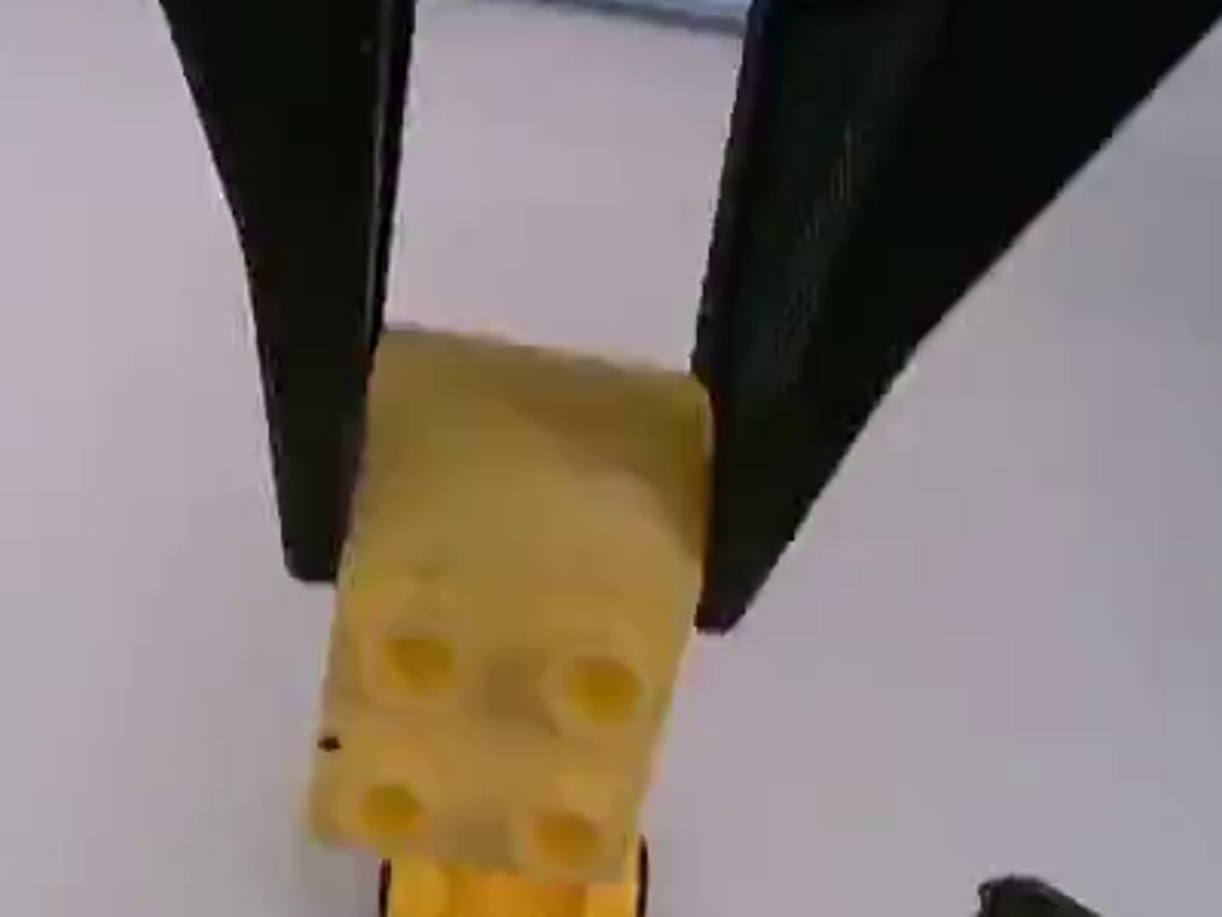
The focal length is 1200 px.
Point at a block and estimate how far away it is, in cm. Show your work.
Position in the image: (526, 539)
Opposite edges: (473, 862), (556, 352)
Size in pixels = √((556 − 473)² + (862 − 352)²) = 517 px
True size ≈ 4.6 cm
Distance from the camera = focal length × true size / size in pixels = 1200 × 4.6 / 517 = 10.7 cm
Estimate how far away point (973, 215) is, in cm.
7.7
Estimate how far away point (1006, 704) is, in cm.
32.2
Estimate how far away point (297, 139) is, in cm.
7.6
